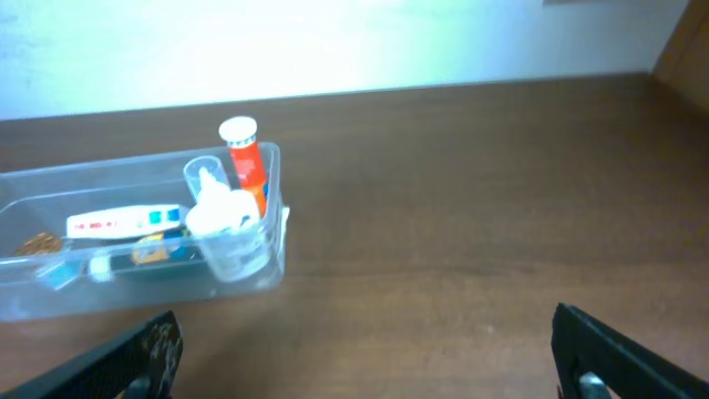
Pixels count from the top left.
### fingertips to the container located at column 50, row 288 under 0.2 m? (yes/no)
no

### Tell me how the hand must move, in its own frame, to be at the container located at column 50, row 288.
left by 0.271 m, down by 0.135 m, forward by 0.183 m

